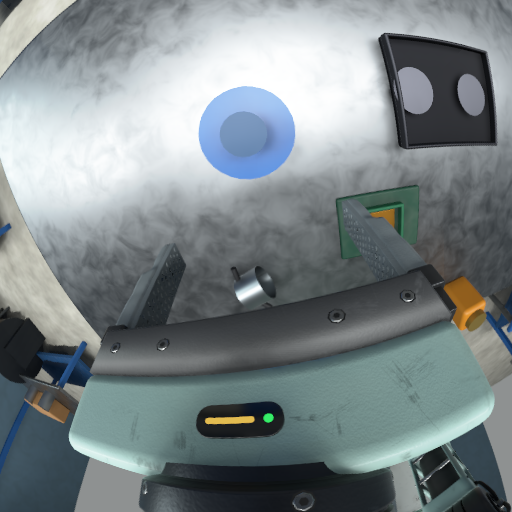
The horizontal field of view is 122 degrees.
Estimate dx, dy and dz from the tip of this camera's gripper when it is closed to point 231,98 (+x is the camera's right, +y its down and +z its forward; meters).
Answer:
(-0.026, -0.143, 0.050)

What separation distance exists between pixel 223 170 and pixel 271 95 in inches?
3.70

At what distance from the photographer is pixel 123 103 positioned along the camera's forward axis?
0.341 meters

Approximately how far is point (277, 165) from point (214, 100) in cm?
9.5

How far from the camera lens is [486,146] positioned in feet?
1.081

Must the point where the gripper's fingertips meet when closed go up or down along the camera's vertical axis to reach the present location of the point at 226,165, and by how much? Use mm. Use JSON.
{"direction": "up", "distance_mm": 82}

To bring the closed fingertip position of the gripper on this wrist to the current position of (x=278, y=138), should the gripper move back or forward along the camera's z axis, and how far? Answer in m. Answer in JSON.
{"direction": "forward", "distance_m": 0.070}

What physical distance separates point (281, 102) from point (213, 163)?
0.313ft

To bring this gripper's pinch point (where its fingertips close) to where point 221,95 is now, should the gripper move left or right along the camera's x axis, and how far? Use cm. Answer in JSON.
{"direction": "left", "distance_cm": 3.6}

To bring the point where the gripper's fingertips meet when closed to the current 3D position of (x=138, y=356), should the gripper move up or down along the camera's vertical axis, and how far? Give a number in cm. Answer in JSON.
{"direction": "down", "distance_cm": 4.5}

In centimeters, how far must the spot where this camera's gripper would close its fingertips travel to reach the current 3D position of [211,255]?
37.1

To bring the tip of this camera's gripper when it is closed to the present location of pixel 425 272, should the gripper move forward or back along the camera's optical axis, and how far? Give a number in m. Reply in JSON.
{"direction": "back", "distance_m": 0.080}

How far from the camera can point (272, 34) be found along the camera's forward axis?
0.280 m

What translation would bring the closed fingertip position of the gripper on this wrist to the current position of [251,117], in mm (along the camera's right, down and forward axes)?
(-6, -105, 30)

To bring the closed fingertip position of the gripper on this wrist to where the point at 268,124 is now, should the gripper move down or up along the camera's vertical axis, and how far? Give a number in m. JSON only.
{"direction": "up", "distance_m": 0.118}

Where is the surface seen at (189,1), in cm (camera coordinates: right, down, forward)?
(-11.7, -44.9, 23.8)

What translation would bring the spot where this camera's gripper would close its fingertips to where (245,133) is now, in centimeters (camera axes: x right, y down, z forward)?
(-1.1, -9.3, 3.8)

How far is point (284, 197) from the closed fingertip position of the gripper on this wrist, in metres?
0.306

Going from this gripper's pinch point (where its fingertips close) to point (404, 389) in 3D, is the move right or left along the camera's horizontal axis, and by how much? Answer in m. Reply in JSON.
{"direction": "right", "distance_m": 0.028}

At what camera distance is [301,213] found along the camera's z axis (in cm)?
45.3
